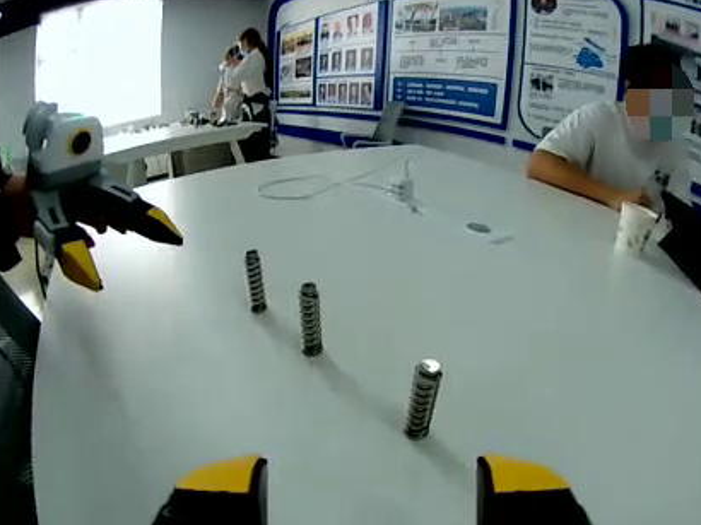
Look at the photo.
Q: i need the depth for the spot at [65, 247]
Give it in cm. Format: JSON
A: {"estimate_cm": 21.5}
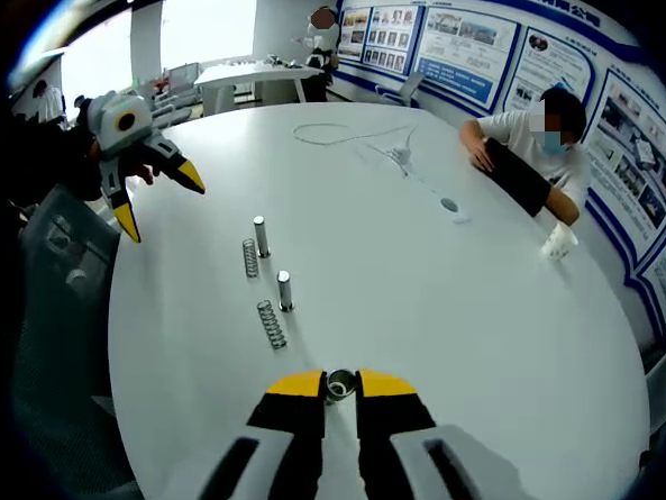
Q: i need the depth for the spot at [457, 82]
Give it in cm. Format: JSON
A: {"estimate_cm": 167.4}
